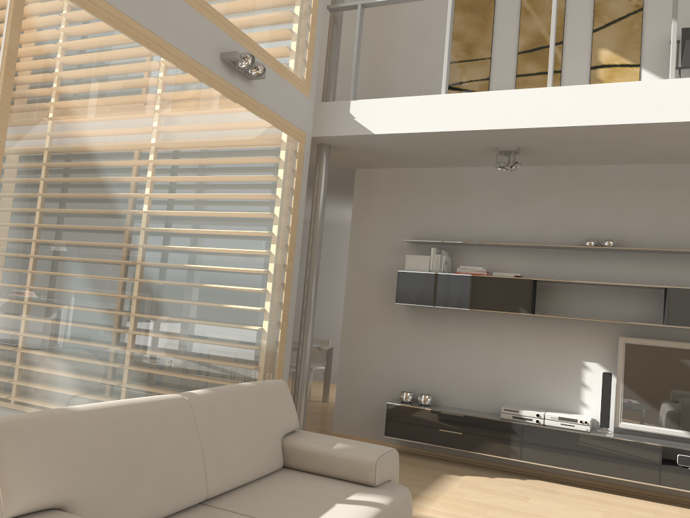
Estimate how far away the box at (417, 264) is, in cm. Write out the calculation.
Edges: (405, 262), (429, 263)
True span ≈ 23.0 cm
Span in the image = sqrt((429 - 405)^2 + (263 - 262)^2) = 24 px
Focal length ≈ 600 px
Distance from the camera = focal length * true span / span in the image = 600 * 23.0 / 24 = 575.0 cm
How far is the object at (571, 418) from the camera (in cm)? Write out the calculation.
Edges: (544, 416), (590, 421)
True span ≈ 38.3 cm
Span in the image = sqrt((590 - 544)^2 + (421 - 416)^2) = 46 px
Distance from the camera = focal length * true span / span in the image = 600 * 38.3 / 46 = 499.6 cm
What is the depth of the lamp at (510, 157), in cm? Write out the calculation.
Edges: (496, 163), (521, 163)
True span ≈ 20.4 cm
Span in the image = 521 - 496 = 25 px
Distance from the camera = focal length * true span / span in the image = 600 * 20.4 / 25 = 489.6 cm
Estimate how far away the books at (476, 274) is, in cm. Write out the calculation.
Edges: (455, 273), (490, 274)
True span ≈ 31.0 cm
Span in the image = sqrt((490 - 455)^2 + (274 - 273)^2) = 35 px
Distance from the camera = focal length * true span / span in the image = 600 * 31.0 / 35 = 531.4 cm
